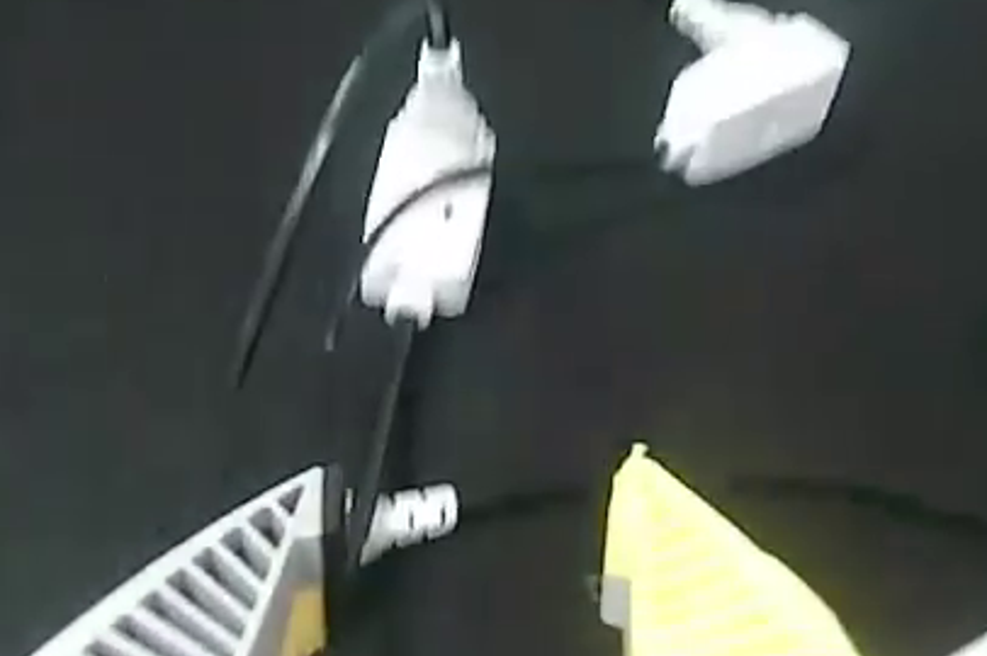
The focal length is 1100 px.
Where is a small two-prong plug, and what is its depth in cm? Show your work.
Location: (407, 513)
Endpoints: (367, 533), (458, 499)
Apparent size = sqrt((458 - 367)^2 + (533 - 499)^2) = 97 px
Physical size: about 2.2 cm
Distance from the camera = focal length * physical size / apparent size = 1100 * 2.2 / 97 = 24.9 cm
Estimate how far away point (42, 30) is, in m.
0.340
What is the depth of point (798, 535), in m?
0.247
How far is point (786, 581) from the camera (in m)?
0.103
